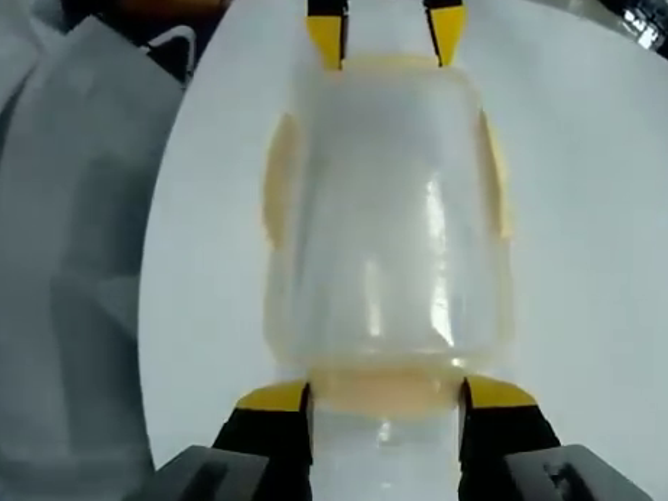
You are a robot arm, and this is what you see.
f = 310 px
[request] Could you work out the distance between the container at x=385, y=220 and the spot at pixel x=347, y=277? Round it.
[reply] 4 centimetres.
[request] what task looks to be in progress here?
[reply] It looks like a clear, container-like object is being handled over a white surface, though the exact goal isn't clear from one frame.
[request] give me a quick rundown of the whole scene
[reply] A translucent, container-like object with yellowish edges sits over a white surface with a curved edge. Black fingers with yellow tips show at the bottom, and another similar pair shows at the top. Grey sheet-like material is on the left, with some dark items in the top corners.
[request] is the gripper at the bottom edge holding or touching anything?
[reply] Its yellow-tipped fingers are at either side of the near end of a translucent object with yellowish edges, but it's unclear whether they're gripping it.
